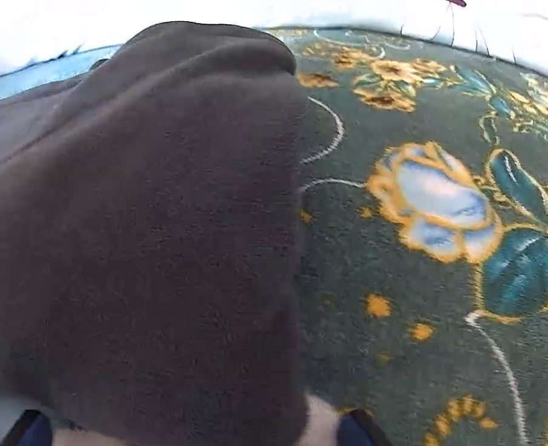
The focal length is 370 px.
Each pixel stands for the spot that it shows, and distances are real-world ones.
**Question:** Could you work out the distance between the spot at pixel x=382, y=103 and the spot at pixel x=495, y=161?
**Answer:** 0.083 m

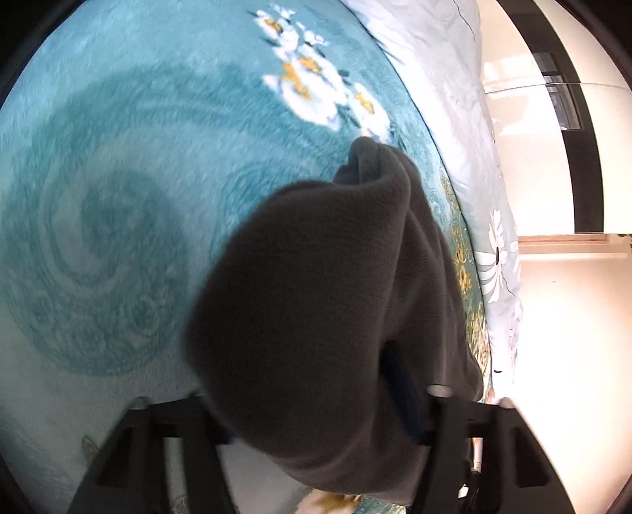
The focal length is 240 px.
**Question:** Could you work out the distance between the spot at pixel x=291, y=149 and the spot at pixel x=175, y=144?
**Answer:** 0.079 m

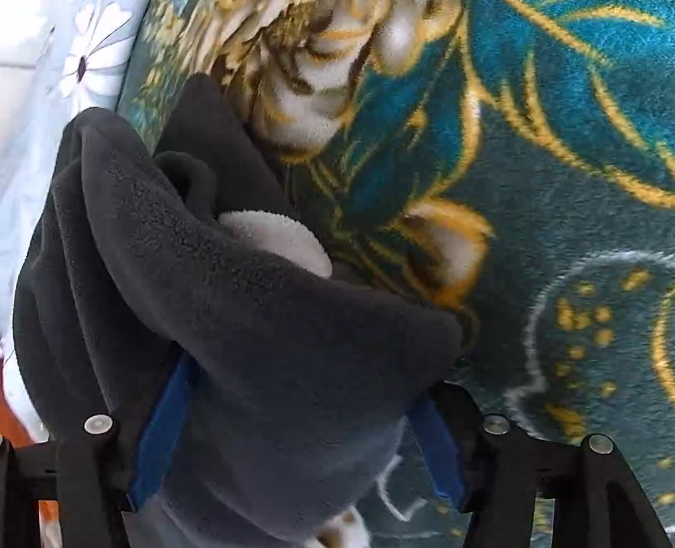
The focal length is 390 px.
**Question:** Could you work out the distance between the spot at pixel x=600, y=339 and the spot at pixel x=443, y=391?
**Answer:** 0.044 m

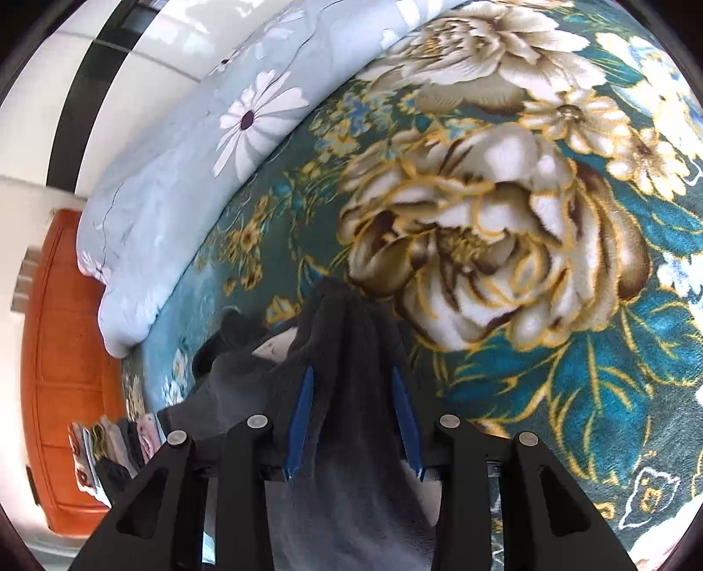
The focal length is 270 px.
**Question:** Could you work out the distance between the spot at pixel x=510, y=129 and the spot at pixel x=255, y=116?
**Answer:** 0.315 m

